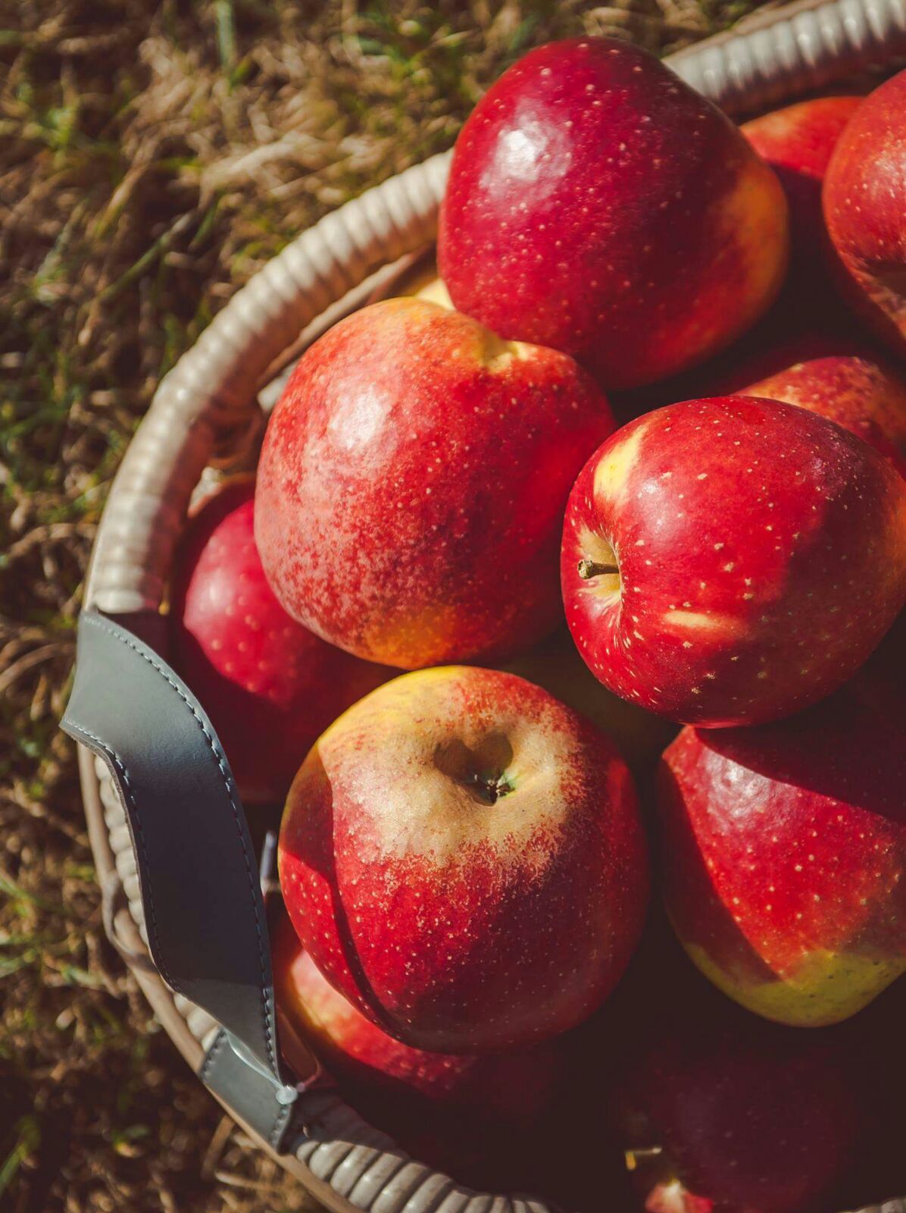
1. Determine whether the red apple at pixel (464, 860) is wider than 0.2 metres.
no
